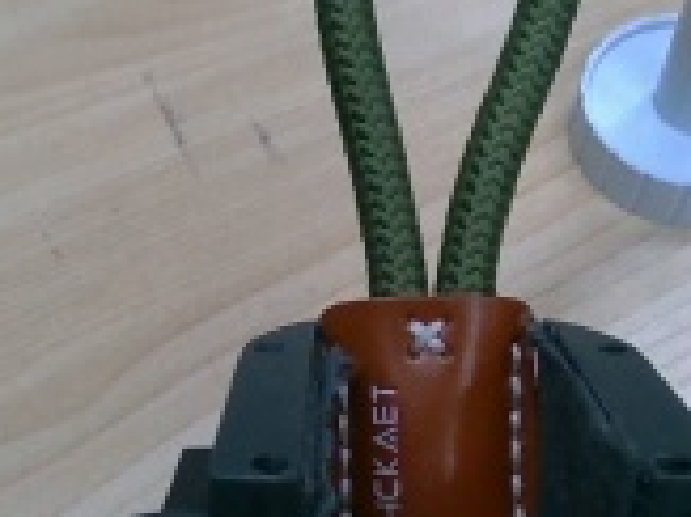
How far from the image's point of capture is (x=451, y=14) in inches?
10.87

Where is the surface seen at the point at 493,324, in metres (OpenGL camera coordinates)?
(0.016, -0.007, -0.102)

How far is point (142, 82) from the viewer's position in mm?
266

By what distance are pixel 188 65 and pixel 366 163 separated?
0.555 ft

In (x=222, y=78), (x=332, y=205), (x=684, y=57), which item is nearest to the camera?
(x=684, y=57)

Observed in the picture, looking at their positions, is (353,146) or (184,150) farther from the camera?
(184,150)

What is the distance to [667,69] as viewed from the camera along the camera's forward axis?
0.229 m

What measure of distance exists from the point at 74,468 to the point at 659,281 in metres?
0.146

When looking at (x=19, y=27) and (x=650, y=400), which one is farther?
(x=19, y=27)

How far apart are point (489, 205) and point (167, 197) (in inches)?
5.83

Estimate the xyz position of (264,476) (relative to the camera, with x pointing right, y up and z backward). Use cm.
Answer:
(-0.7, -1.8, -7.5)

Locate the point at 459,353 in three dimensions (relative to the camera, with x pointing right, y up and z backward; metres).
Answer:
(0.012, -0.010, -0.099)

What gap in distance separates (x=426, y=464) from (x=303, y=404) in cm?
1.9

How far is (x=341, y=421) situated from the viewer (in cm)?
10.0

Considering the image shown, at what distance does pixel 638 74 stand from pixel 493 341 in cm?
16.6

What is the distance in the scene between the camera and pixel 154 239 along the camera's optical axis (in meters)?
0.237

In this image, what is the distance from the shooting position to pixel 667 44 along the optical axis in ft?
0.823

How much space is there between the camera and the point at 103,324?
225 millimetres

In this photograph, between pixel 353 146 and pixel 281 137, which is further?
pixel 281 137

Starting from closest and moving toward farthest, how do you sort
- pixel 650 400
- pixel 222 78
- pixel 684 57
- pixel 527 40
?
pixel 650 400
pixel 527 40
pixel 684 57
pixel 222 78

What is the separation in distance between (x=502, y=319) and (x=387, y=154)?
25 mm

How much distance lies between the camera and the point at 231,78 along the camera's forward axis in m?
0.266

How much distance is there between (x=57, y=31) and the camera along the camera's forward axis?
0.278 metres
